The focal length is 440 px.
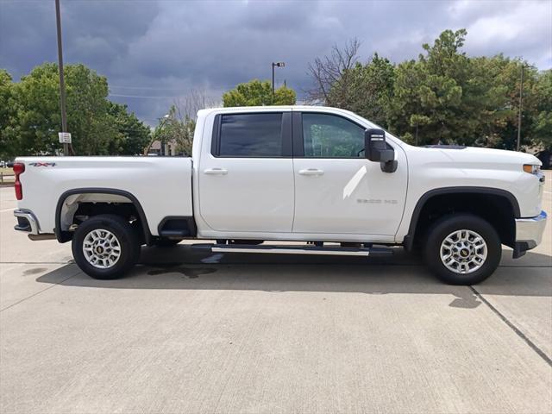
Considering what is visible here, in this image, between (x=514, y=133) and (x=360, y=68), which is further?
(x=514, y=133)

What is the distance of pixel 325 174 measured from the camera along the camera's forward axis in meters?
5.05

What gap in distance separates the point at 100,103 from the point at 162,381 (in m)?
32.2

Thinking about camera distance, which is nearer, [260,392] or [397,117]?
[260,392]

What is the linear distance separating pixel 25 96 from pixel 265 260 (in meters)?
27.9

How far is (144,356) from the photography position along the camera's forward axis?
137 inches

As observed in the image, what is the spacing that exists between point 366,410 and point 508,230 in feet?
11.3

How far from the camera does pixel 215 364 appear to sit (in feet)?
11.0

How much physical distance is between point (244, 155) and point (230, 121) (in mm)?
508

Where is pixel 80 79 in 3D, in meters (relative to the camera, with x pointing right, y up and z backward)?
(-13.48, 8.78, -30.33)

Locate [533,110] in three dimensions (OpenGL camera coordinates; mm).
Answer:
(25503, 9526, -43531)

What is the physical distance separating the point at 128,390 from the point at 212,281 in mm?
2479

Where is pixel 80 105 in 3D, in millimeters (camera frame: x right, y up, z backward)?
(-13565, 7037, -30516)

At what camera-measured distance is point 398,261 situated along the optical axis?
6.38 metres

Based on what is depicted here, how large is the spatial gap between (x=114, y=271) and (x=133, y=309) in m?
1.15

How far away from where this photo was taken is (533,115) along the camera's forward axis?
4397 cm

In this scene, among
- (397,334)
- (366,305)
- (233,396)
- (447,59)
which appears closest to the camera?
(233,396)

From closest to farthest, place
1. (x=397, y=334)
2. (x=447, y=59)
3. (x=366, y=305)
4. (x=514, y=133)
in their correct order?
(x=397, y=334), (x=366, y=305), (x=447, y=59), (x=514, y=133)

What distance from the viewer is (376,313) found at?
432 cm

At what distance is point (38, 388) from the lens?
305 centimetres

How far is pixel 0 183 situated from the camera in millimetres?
28859

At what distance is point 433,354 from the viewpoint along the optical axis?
347 centimetres

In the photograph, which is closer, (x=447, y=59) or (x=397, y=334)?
(x=397, y=334)
